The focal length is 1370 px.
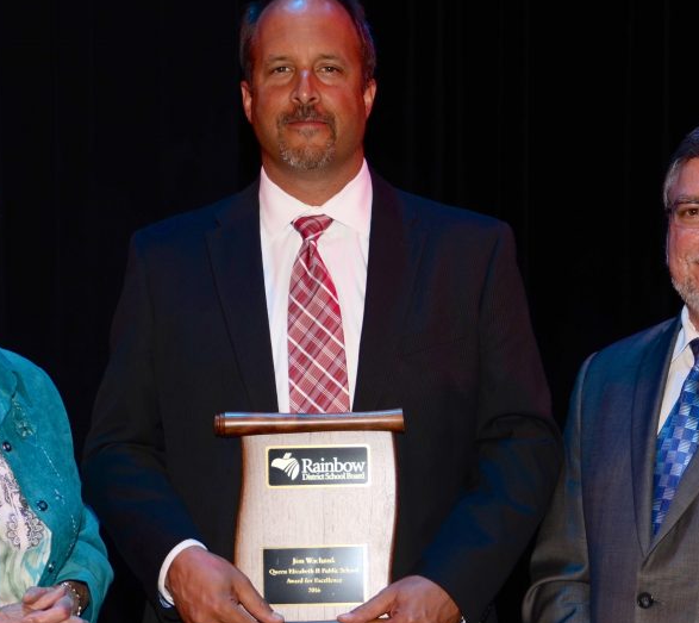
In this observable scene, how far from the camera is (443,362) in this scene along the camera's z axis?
2384 mm

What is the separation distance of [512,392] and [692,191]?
46cm

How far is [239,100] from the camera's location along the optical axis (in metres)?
5.79

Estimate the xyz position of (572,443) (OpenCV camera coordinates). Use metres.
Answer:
(0.41, 0.24, 2.51)

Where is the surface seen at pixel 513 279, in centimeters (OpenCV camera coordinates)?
(30, -6, 248)

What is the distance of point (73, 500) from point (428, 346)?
2.54 ft

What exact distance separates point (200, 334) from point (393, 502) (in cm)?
47

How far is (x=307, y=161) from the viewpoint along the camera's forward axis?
244cm

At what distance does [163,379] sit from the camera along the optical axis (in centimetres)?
244

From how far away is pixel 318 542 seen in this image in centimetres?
221

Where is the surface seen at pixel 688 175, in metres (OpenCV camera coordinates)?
(0.59, -0.24, 2.40)

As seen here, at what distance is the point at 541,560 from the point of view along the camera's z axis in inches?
97.2

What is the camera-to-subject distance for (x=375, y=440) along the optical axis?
2.21m

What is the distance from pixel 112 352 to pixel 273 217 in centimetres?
38

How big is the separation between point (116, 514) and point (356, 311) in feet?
1.80

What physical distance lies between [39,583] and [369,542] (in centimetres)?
68

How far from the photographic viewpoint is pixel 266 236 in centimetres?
252

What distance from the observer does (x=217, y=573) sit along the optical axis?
2.17 metres
